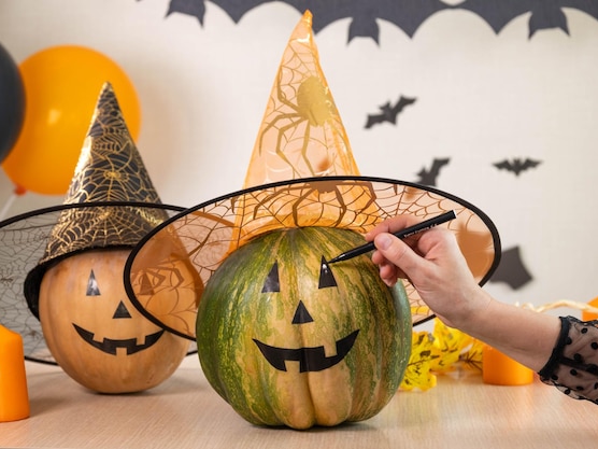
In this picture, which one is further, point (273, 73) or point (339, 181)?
point (273, 73)

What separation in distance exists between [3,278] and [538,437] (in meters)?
0.80

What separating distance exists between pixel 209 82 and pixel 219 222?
231 cm

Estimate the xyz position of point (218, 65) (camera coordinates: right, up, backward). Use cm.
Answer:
(-33, 65, -311)

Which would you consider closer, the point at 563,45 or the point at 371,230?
the point at 371,230

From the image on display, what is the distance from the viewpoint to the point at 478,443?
2.60 ft

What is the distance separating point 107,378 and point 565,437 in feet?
2.07

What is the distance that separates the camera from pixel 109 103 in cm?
121

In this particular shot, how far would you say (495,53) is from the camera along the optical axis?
3011 millimetres

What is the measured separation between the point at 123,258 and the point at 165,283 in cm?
10

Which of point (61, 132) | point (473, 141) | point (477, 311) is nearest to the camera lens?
point (477, 311)

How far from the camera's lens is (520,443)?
79 centimetres

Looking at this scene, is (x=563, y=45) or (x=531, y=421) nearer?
(x=531, y=421)

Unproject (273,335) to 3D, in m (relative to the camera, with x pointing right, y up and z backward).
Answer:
(-0.03, -0.12, -0.82)

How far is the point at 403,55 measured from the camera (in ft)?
9.96

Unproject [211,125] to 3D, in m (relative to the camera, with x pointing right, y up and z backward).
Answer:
(-0.36, 0.41, -3.12)

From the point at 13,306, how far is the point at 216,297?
19.4 inches

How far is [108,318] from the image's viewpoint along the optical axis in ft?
3.53

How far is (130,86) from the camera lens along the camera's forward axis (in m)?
2.74

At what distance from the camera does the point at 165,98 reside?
3.13 metres

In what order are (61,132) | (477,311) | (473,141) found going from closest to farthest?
(477,311) < (61,132) < (473,141)

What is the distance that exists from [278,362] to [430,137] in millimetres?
2349

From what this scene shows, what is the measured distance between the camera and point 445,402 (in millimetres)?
998
